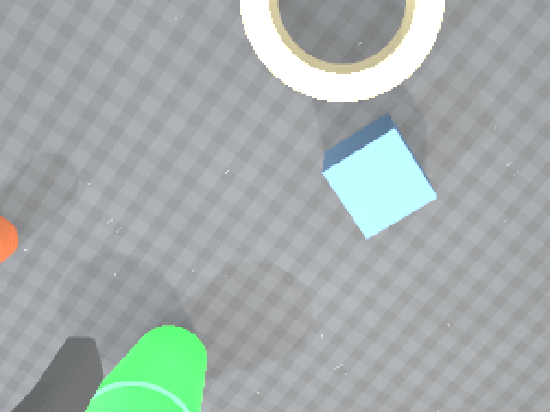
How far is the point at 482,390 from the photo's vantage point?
0.438 m

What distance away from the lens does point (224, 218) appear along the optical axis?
16.32 inches

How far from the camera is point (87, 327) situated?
450mm

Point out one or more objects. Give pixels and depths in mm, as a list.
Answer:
- block (377,176): 346 mm

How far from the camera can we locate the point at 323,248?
0.414m

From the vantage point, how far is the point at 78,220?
0.425 metres
